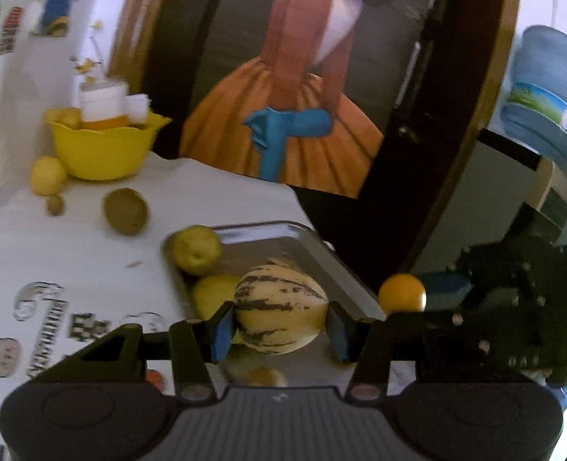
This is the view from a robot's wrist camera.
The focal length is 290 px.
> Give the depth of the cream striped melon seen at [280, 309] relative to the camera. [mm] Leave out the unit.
137
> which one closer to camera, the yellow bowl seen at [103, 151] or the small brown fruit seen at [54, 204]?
small brown fruit
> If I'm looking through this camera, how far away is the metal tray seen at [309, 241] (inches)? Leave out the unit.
15.2
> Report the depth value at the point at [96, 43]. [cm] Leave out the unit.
36.6
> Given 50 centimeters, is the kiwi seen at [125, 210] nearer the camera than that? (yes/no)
yes
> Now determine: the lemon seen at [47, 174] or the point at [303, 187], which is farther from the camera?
point at [303, 187]
